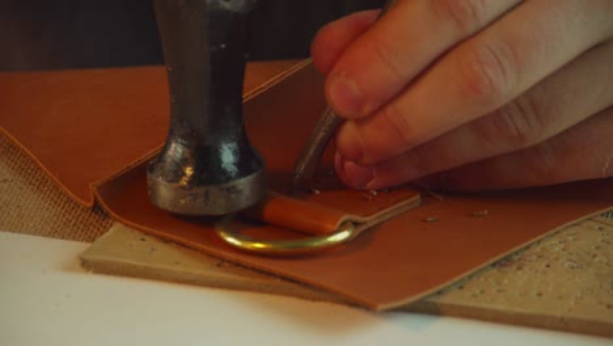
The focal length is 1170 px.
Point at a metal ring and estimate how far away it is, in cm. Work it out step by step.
Position in the image: (284, 244)
Opposite edges: (218, 235), (354, 237)
Size in pixels = √((354 - 218)² + (237 - 235)²) = 136 px
True size ≈ 3.9 cm
Distance from the camera = focal length × true size / size in pixels = 1170 × 3.9 / 136 = 33.6 cm
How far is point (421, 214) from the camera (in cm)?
36.8
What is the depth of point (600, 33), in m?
0.36
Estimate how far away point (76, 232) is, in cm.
36.7
